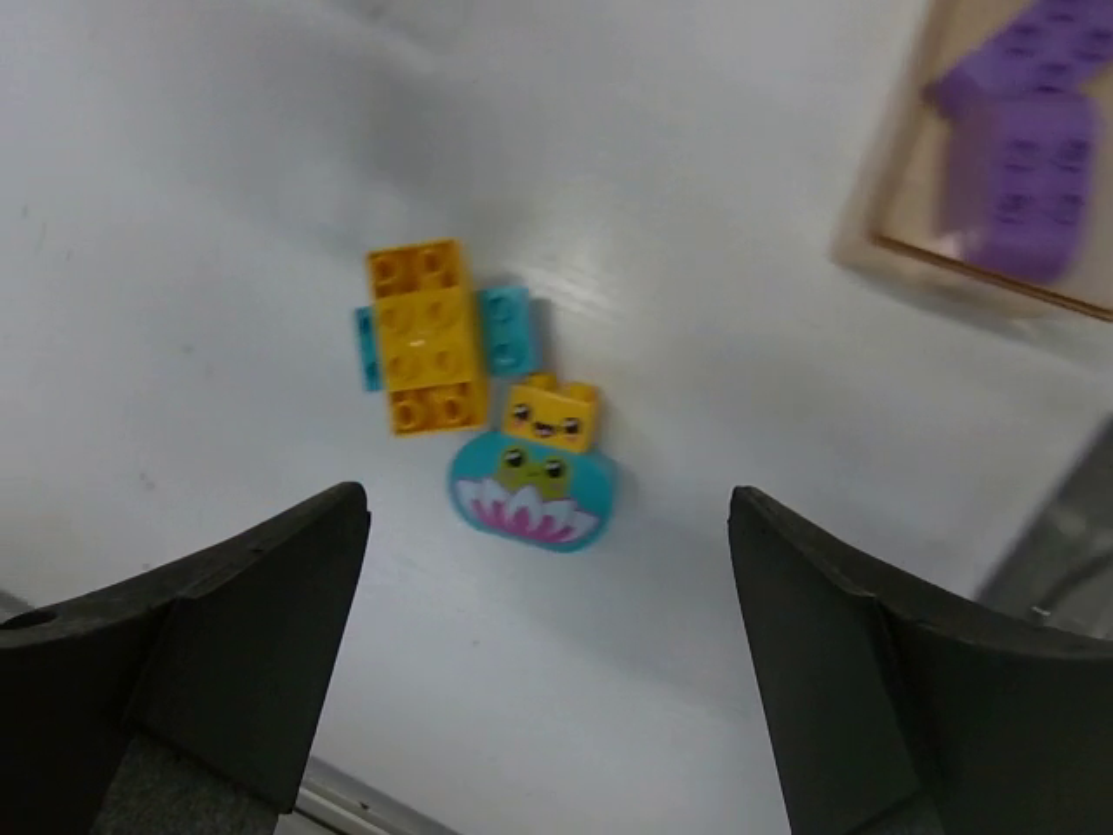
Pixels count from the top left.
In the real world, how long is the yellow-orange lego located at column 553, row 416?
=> 1.3 in
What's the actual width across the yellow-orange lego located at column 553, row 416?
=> 0.9 in
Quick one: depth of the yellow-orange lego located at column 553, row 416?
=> 9.8 in
